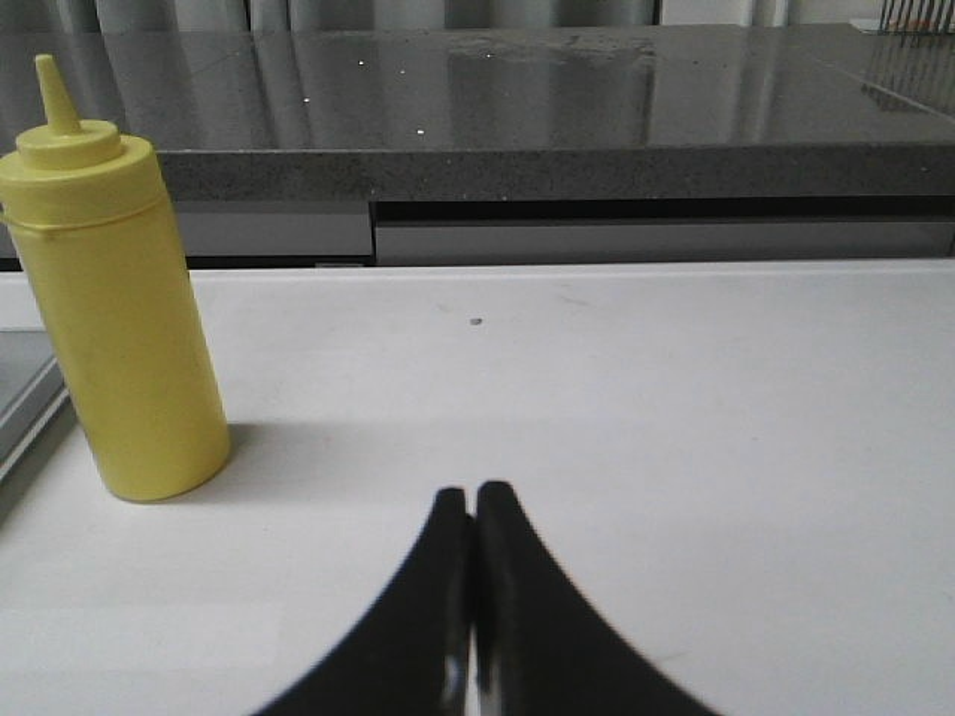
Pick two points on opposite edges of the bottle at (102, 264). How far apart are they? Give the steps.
True size ≈ 19.8 cm
Endpoints: (38, 55), (174, 496)
Apparent size = sqrt((174 - 38)^2 + (496 - 55)^2) = 461 px
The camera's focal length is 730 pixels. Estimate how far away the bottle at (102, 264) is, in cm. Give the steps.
Depth = focal length * true size / apparent size = 730 * 19.8 / 461 = 31.4 cm
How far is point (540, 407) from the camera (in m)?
0.419
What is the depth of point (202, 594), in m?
0.308
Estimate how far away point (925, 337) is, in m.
0.475
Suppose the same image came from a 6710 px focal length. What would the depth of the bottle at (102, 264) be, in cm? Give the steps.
Depth = focal length * true size / apparent size = 6710 * 19.8 / 461 = 288.2 cm
